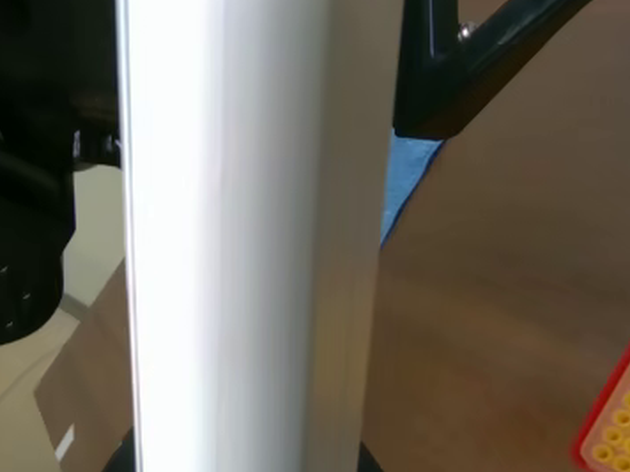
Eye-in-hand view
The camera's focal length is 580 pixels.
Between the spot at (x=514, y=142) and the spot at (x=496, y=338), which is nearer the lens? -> the spot at (x=496, y=338)
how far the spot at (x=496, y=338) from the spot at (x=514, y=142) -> 0.176 m
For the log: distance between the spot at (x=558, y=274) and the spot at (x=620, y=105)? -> 0.142 m
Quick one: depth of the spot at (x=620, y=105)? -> 0.452 m
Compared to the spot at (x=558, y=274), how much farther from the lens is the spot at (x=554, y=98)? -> 0.093 m
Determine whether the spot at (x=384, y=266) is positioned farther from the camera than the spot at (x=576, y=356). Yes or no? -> yes
